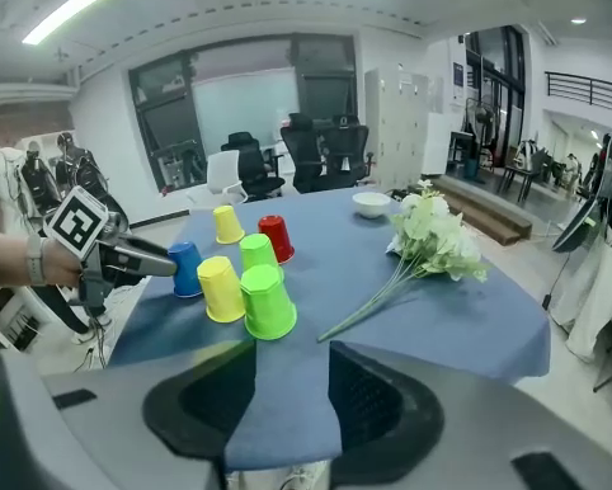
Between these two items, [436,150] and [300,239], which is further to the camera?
[436,150]

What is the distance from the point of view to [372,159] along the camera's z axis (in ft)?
9.095

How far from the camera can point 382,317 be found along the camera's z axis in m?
0.247

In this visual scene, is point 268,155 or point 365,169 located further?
point 268,155

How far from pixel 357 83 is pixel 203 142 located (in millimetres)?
2723

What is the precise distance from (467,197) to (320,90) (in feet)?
8.986

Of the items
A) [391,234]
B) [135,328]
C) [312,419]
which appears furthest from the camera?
[391,234]

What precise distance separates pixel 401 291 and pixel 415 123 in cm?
332.1

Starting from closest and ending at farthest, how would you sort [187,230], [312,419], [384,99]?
[312,419] < [187,230] < [384,99]

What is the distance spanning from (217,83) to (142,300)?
11.380 feet

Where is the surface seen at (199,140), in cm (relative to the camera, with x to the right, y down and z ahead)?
(-171.4, -174.4, 267.5)

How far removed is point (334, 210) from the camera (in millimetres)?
569

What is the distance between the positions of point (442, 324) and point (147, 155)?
3996mm

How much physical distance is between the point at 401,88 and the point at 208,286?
3391 millimetres

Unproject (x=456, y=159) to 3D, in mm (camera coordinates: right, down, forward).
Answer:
(2959, -1683, 3094)

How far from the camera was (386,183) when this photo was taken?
9.484ft

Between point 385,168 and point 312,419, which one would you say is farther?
point 385,168

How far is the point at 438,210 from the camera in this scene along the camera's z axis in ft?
0.946

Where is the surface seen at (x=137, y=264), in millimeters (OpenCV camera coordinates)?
(-234, 26, 211)

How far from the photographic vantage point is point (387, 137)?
2.540 meters

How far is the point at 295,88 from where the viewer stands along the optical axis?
2.592 metres

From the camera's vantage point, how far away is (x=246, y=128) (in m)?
2.760

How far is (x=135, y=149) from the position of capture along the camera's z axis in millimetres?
2172
